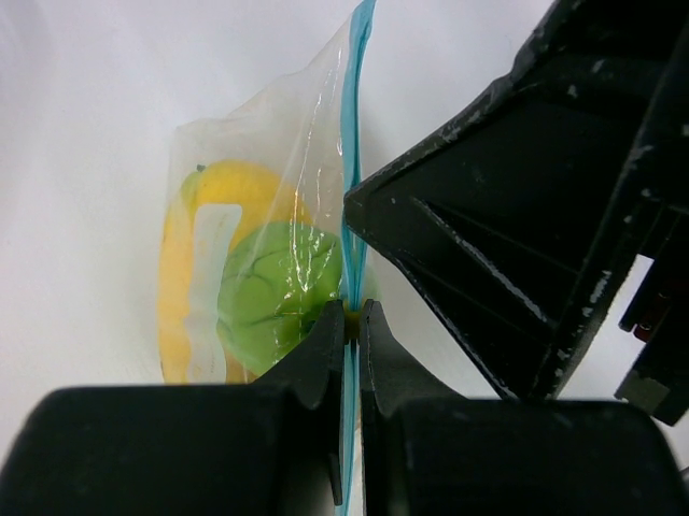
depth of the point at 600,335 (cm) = 28
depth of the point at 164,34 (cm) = 30
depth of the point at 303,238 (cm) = 15
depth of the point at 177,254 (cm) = 28
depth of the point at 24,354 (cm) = 28
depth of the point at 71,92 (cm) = 30
